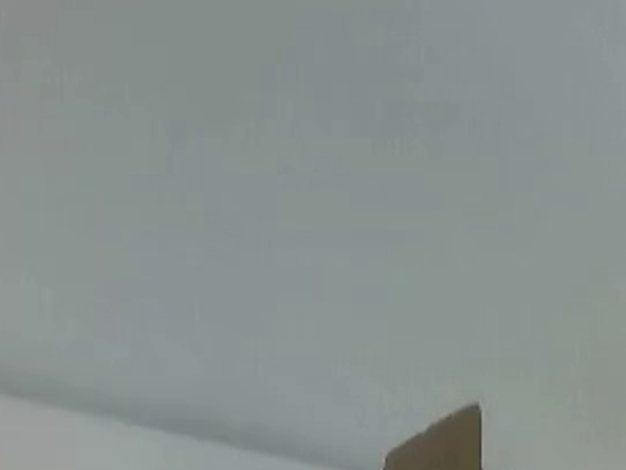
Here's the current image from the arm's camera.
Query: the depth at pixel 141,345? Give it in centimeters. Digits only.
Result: 81.2
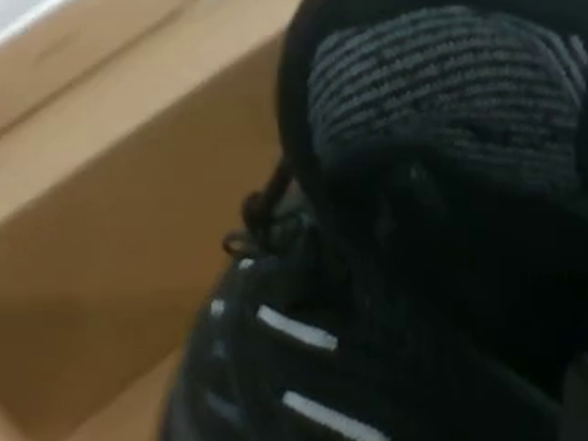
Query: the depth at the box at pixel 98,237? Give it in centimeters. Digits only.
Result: 43.7
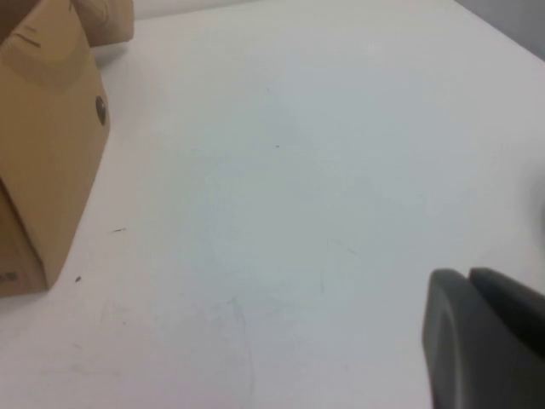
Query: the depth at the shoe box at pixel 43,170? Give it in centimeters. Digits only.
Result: 30.2
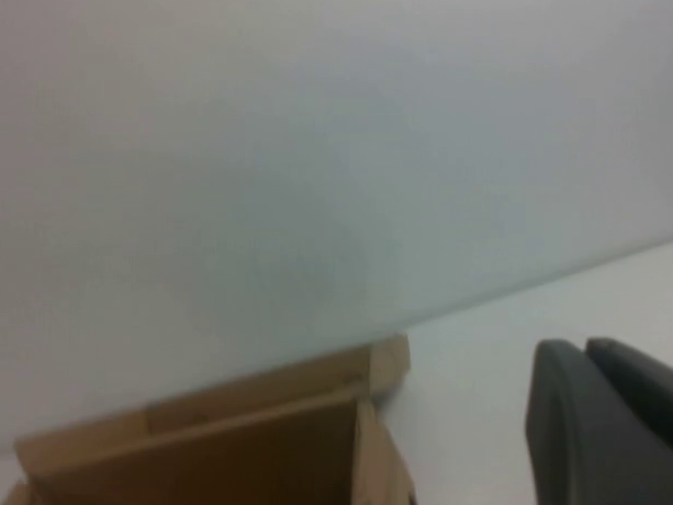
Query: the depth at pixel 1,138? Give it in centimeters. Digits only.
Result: 67.5
